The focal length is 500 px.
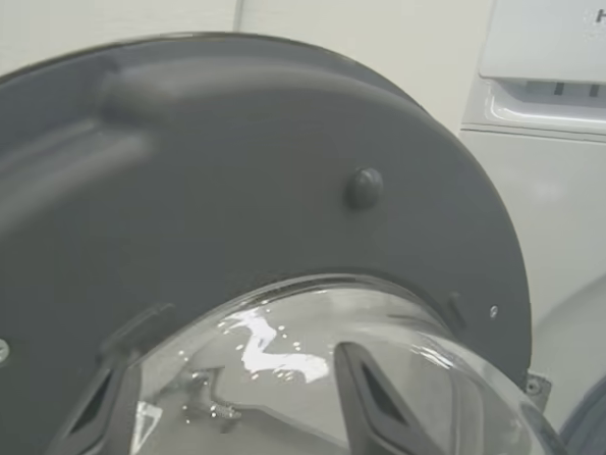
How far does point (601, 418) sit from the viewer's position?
0.372m

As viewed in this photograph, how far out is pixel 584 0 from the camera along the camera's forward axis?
0.400 metres

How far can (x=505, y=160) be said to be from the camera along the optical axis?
0.397m

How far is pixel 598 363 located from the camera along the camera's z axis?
384 mm

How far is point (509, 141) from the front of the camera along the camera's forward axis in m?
0.399

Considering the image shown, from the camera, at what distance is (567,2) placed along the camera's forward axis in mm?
403
